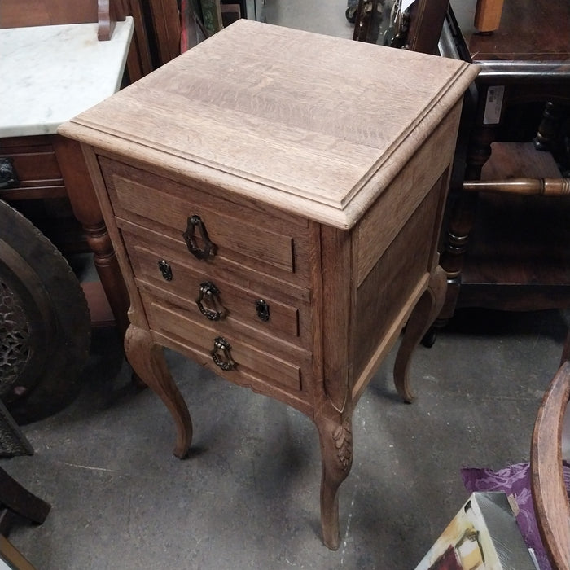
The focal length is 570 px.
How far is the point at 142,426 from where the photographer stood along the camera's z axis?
1.32 m

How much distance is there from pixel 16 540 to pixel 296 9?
101 inches

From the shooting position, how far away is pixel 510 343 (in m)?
1.47

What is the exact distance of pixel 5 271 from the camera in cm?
108

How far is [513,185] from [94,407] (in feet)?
3.48

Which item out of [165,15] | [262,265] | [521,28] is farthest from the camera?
[165,15]

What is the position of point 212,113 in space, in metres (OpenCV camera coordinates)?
(-0.09, -0.22, 0.74)

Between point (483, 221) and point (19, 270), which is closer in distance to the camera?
point (19, 270)

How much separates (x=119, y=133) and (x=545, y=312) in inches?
49.9

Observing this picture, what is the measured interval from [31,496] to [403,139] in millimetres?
971

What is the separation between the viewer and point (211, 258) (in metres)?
0.75

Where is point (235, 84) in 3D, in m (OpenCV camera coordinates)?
(-0.07, -0.28, 0.80)

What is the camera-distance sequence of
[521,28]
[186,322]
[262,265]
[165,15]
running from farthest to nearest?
1. [165,15]
2. [521,28]
3. [186,322]
4. [262,265]

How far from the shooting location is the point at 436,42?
986 millimetres

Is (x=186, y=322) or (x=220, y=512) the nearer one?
(x=186, y=322)

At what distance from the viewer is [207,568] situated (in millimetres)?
1081

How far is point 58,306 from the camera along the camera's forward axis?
1.16 meters

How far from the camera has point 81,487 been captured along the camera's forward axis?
1216 mm

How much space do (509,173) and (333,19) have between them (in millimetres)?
1667

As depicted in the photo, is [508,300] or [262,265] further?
[508,300]

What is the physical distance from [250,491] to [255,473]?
0.04 m

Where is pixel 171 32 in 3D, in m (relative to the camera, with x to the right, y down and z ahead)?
(-0.26, -0.58, 1.32)

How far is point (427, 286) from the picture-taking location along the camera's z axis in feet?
3.41
